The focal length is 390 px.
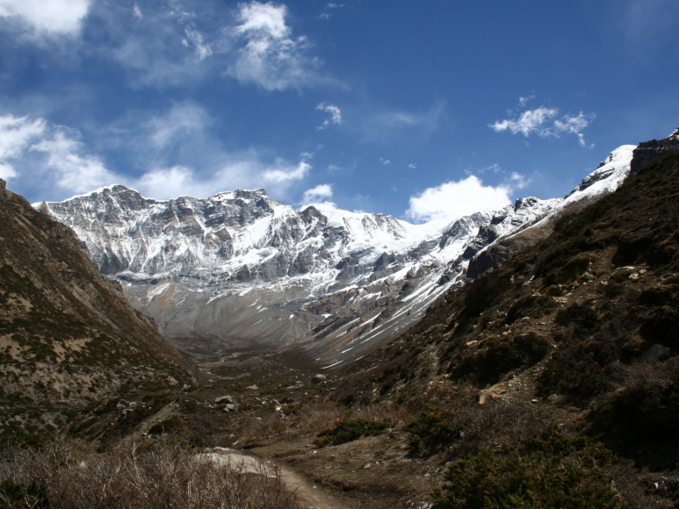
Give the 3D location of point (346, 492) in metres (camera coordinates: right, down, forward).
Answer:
(0.19, 6.37, 10.48)

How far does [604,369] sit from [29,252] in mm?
85795

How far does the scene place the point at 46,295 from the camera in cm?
6072

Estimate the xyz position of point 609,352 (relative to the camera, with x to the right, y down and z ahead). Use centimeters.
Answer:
(870, 316, 1270)

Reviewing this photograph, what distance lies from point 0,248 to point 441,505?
7644 centimetres

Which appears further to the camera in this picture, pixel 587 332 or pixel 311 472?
pixel 587 332

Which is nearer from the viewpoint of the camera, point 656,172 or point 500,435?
point 500,435

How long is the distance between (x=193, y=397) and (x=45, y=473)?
24.5 meters

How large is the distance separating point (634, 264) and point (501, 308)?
867 cm

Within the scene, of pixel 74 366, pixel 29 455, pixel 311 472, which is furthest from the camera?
pixel 74 366

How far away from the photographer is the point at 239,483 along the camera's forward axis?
283 inches

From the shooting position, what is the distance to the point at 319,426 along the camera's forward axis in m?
20.0

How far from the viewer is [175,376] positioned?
69.5 m

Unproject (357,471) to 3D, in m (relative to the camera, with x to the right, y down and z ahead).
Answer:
(0.56, 6.58, 11.88)

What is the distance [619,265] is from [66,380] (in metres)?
56.5

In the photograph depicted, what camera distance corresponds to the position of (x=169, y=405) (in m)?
29.1

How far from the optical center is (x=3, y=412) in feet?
118

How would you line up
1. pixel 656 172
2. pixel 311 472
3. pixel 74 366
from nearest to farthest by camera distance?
1. pixel 311 472
2. pixel 656 172
3. pixel 74 366

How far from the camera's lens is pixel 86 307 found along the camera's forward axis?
7206cm

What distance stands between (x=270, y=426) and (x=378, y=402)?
7.35 meters

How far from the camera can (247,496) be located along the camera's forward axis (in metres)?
6.64

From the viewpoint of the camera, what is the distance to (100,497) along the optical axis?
6816mm

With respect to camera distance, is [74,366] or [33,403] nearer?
[33,403]
